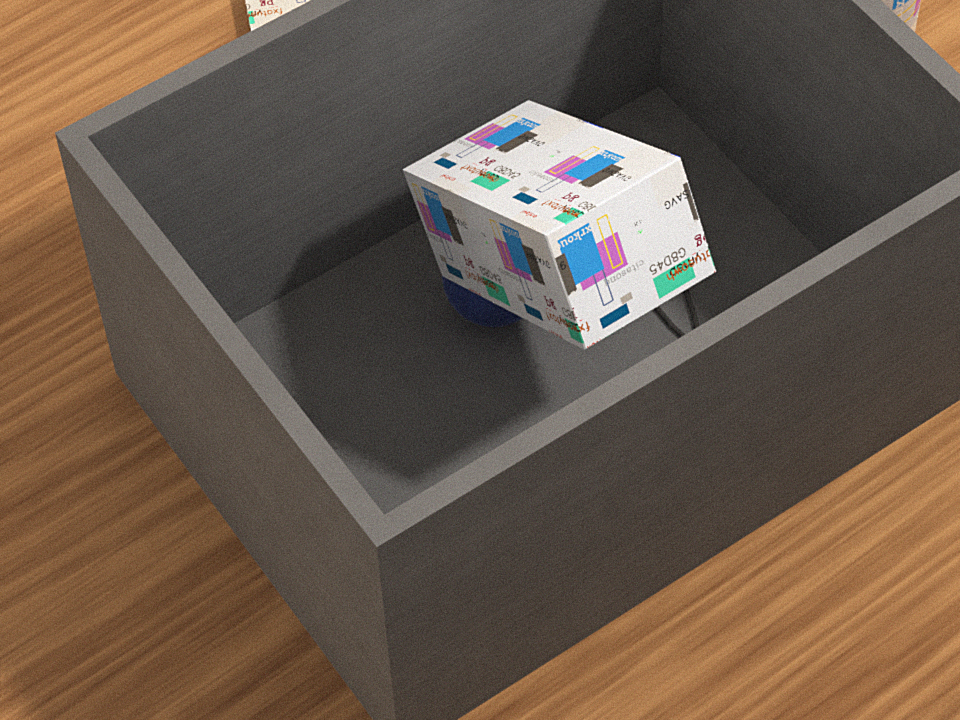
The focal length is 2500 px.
<question>At what distance from the camera does the spot at pixel (x=286, y=344) appear in cm?</question>
<answer>Approx. 147 centimeters.</answer>
<question>How far away from the viewer does the box at (x=561, y=221) sit in cm?</question>
<answer>Approx. 126 centimeters.</answer>
<question>How much distance separates the camera from the spot at pixel (x=812, y=251) in cm?</question>
<answer>Approx. 150 centimeters.</answer>
<question>From the box at (x=561, y=221), how far is the spot at pixel (x=431, y=602) in cm?</question>
<answer>Approx. 21 centimeters.</answer>
